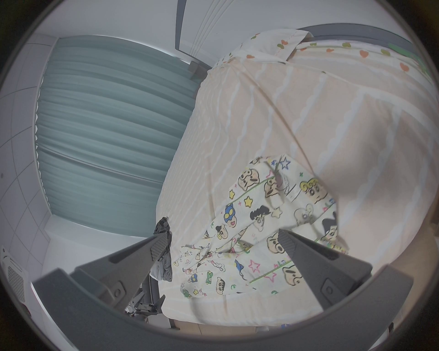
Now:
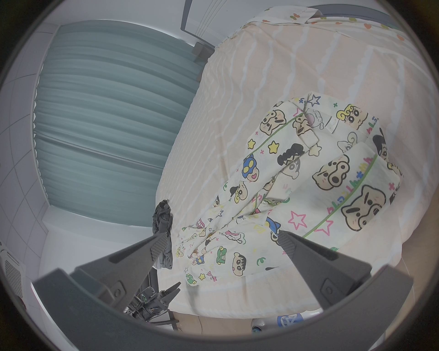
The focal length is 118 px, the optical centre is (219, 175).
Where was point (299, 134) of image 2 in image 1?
[268, 196]
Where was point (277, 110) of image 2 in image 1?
[253, 169]
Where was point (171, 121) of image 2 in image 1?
[169, 138]
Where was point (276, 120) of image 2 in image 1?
[251, 178]
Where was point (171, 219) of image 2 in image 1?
[170, 237]
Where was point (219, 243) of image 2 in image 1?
[207, 268]
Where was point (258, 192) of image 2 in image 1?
[234, 236]
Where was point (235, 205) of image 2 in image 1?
[218, 241]
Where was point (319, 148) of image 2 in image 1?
[280, 212]
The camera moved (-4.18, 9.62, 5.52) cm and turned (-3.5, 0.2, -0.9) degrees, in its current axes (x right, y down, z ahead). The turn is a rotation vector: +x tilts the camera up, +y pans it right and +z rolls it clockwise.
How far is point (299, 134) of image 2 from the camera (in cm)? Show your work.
In image 1: (268, 196)
Lens distortion: too large to triangulate
Estimated depth ≈ 16.4 cm
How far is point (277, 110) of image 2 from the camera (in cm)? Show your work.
In image 1: (253, 169)
Lens distortion: too large to triangulate
Estimated depth ≈ 19.1 cm
